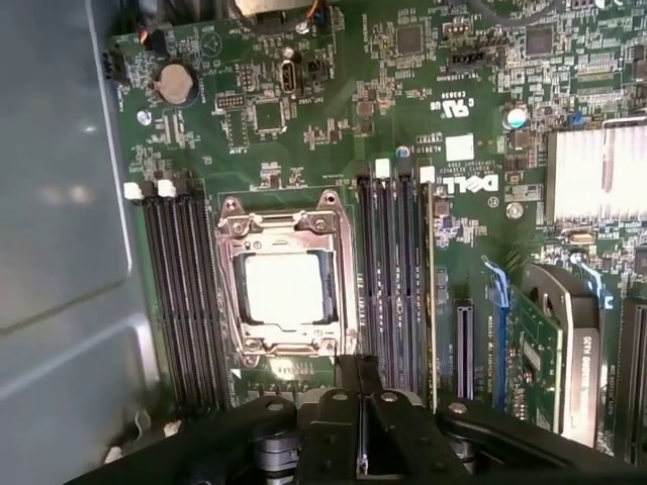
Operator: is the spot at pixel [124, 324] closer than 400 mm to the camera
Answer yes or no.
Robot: yes
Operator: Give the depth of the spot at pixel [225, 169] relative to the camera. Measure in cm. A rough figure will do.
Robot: 22
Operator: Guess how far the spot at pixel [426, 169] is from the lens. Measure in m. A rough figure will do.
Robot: 0.18
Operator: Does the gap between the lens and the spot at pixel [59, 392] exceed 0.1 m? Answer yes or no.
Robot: yes
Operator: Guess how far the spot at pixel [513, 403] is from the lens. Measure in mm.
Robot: 193
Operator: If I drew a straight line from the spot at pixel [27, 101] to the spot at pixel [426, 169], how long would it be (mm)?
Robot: 180
